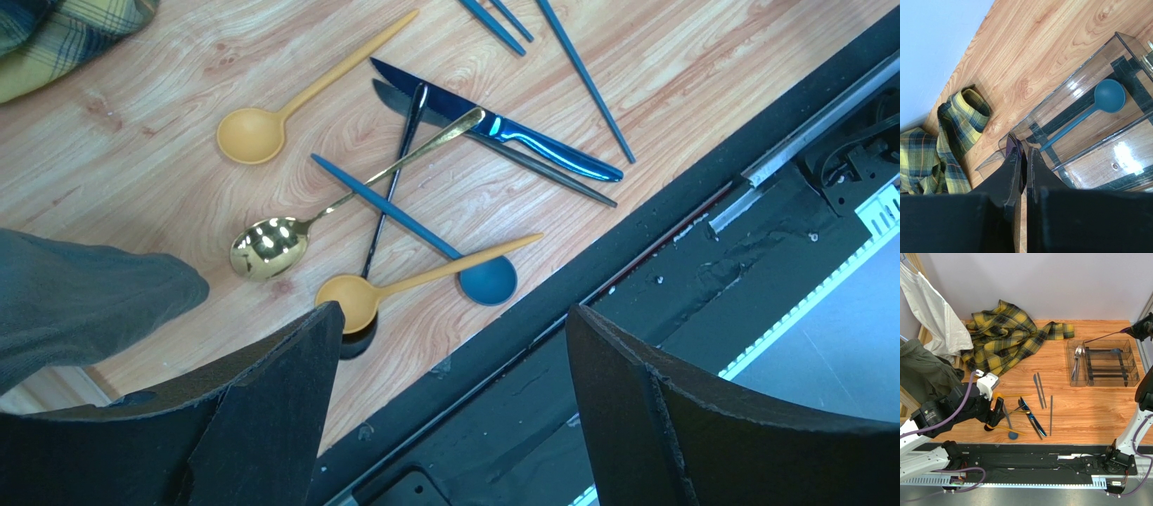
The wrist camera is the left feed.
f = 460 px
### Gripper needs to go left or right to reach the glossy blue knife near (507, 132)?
Right.

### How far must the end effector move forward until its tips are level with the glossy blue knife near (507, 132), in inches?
Around 8.7 inches.

